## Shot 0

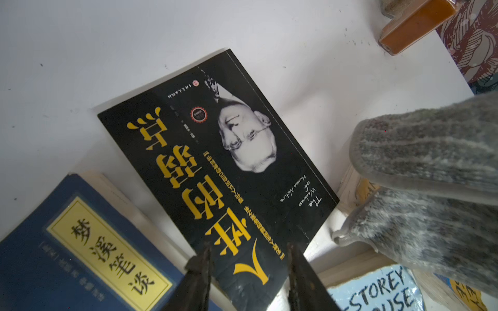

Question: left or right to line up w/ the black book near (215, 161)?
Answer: left

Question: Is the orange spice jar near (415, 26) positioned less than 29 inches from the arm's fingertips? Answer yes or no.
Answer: yes

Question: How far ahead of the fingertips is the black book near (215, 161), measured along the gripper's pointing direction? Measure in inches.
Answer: 3.4

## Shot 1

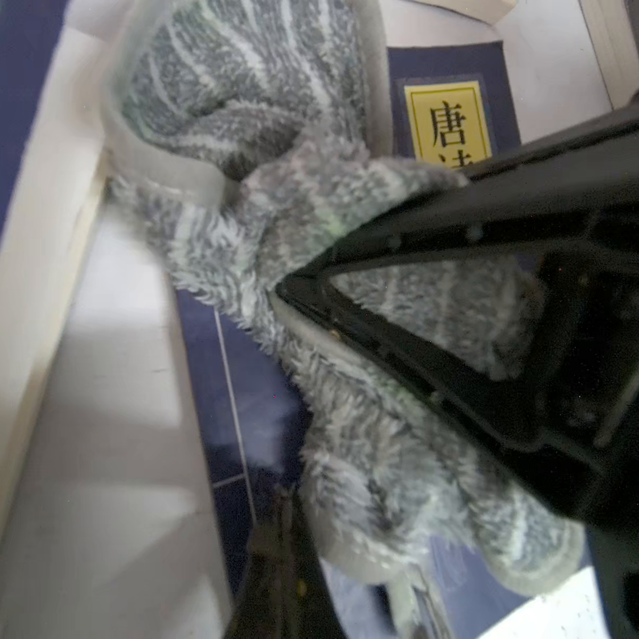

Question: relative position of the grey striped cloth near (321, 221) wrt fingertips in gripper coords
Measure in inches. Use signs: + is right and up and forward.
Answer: [+0.4, +2.7, +0.6]

